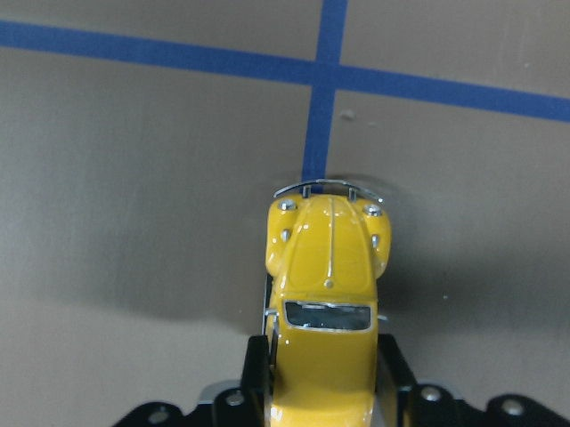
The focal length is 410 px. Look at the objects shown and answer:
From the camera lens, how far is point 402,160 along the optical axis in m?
0.18

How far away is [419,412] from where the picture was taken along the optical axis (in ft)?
0.35

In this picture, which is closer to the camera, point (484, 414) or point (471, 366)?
point (484, 414)

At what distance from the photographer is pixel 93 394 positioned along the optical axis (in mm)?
183

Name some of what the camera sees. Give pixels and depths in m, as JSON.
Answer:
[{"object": "yellow beetle car", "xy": [329, 258], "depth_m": 0.147}]

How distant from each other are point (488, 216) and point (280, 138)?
0.319 ft

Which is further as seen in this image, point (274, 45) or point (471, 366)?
point (471, 366)

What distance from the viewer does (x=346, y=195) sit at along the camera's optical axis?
17.7 cm

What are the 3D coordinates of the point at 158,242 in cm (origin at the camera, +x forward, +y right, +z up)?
(17.7, -5.5, -1.2)

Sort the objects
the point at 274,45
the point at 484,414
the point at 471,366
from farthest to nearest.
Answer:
the point at 471,366
the point at 274,45
the point at 484,414

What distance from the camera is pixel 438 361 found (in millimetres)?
188

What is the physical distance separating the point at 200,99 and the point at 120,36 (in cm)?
4.0

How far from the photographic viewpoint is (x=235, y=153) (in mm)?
174

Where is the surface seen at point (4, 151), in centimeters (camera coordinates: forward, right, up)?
(17.0, -11.6, 2.6)

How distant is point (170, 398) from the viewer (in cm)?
18.5

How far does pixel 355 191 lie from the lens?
0.579 ft

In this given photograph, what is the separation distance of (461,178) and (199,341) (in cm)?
13.5

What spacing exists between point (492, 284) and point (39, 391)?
20.7cm
